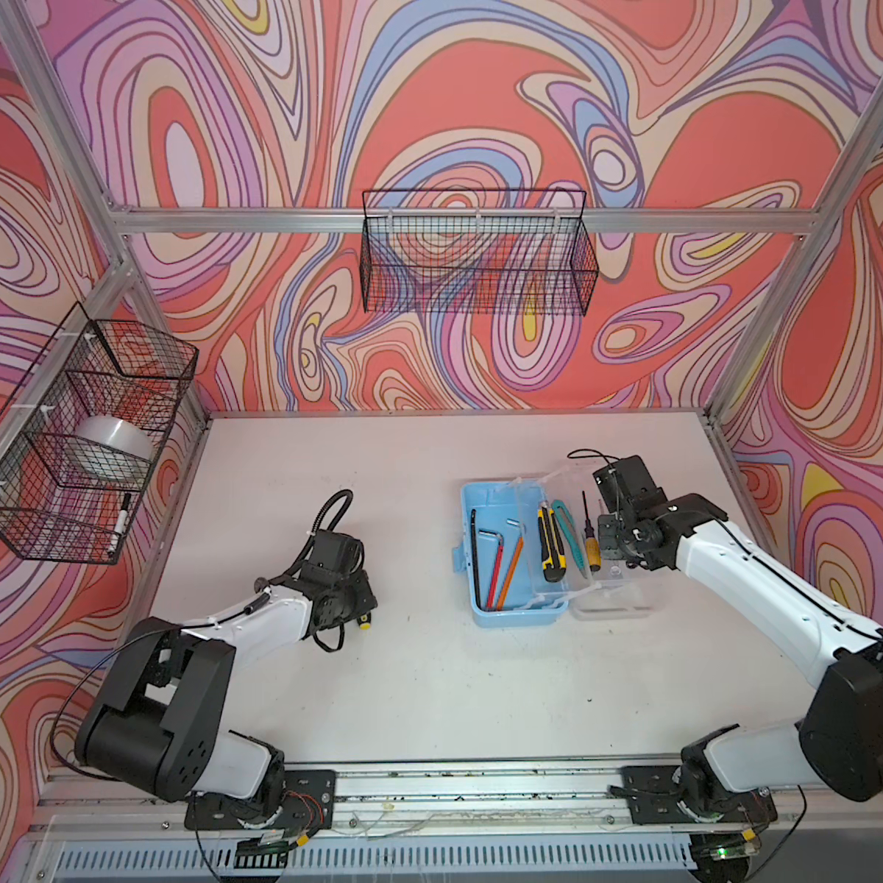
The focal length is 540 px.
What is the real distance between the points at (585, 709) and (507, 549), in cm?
30.3
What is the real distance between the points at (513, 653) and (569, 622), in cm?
11.1
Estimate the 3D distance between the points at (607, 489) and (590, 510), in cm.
23.3
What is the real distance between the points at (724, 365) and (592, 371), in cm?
29.0
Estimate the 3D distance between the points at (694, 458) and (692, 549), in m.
0.67
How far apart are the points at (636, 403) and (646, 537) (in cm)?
74.7
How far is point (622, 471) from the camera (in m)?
0.67
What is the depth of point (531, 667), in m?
0.87
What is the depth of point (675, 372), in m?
1.22
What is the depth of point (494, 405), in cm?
127.6
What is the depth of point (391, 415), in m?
1.27
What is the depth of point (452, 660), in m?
0.88
